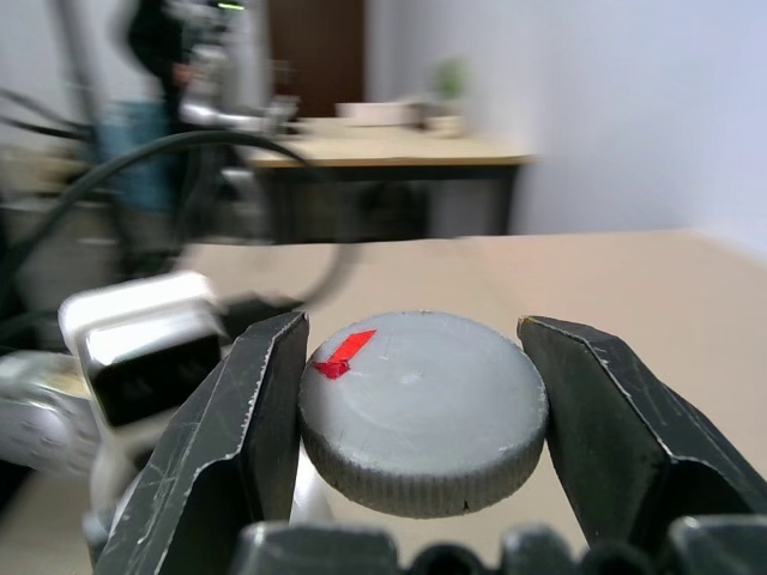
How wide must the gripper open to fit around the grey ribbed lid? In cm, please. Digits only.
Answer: 4.2
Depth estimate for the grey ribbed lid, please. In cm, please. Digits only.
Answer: 8.1
